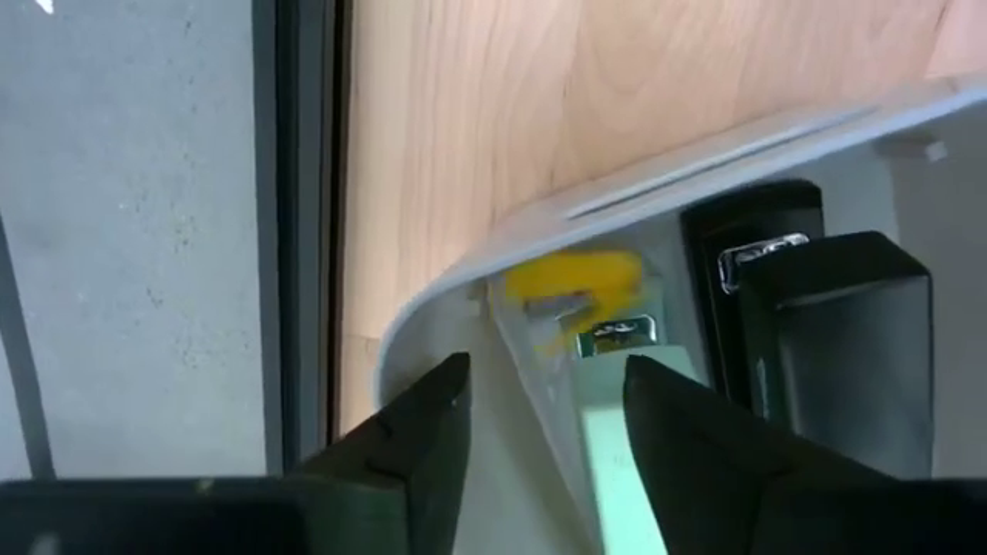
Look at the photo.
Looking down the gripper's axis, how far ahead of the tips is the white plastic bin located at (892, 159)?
The white plastic bin located at (892, 159): 0.043 metres.
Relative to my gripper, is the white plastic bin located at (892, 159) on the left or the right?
Looks like right.
